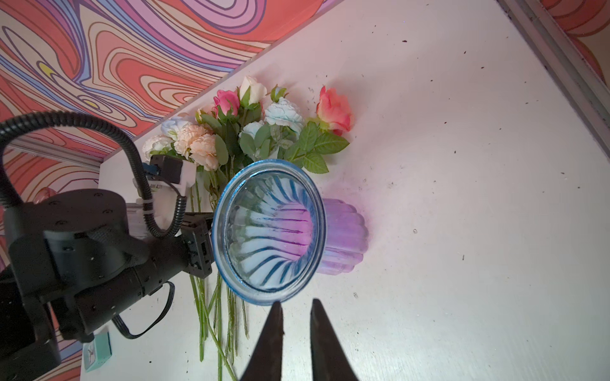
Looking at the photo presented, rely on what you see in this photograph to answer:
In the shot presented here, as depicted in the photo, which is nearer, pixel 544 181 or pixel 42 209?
pixel 42 209

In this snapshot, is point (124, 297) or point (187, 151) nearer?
point (124, 297)

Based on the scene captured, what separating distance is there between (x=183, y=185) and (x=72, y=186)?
2.582 feet

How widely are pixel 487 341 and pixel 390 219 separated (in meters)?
0.165

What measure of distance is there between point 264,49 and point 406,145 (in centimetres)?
42.4

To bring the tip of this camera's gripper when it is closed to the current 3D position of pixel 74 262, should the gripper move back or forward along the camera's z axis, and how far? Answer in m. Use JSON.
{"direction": "forward", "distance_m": 0.070}

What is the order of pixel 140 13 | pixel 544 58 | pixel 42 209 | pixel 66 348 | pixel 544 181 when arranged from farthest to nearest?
pixel 66 348
pixel 140 13
pixel 544 58
pixel 544 181
pixel 42 209

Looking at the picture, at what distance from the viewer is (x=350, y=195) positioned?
0.354 metres

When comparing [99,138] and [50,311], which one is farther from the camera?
[99,138]

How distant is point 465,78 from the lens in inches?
12.41

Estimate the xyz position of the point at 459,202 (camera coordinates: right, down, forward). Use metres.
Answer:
(0.227, 0.016, 0.288)

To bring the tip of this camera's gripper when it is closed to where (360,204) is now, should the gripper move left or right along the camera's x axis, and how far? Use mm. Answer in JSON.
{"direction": "right", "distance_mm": 110}

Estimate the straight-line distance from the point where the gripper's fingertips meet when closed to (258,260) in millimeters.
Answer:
93

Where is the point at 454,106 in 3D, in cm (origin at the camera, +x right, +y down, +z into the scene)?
(23.9, -11.6, 31.4)

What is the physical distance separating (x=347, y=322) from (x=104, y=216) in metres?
0.323

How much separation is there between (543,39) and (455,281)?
0.335 metres

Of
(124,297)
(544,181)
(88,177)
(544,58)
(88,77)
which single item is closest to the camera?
(124,297)

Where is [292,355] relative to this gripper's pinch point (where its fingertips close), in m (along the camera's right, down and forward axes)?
(0.001, 0.201, 0.251)

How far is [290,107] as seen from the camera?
1.211ft

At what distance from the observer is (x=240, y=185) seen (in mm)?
182

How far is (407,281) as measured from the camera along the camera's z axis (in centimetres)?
29.6

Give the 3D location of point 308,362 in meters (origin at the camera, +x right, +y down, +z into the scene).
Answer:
(0.025, 0.253, 0.332)

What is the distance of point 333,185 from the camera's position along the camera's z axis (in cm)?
37.0

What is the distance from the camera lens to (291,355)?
0.345 metres

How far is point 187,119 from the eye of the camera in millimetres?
492

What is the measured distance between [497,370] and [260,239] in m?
0.306

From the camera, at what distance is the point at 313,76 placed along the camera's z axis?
0.440 meters
